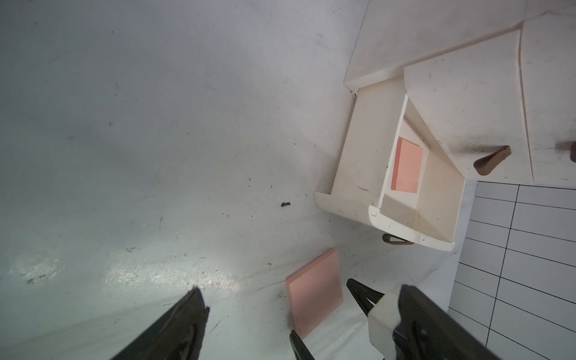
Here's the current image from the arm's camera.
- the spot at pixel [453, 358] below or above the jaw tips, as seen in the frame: below
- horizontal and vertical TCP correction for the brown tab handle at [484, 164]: right by 8.2 inches; up by 0.1 inches
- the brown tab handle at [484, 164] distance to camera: 8.8 inches
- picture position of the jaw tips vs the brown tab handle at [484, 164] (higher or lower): lower
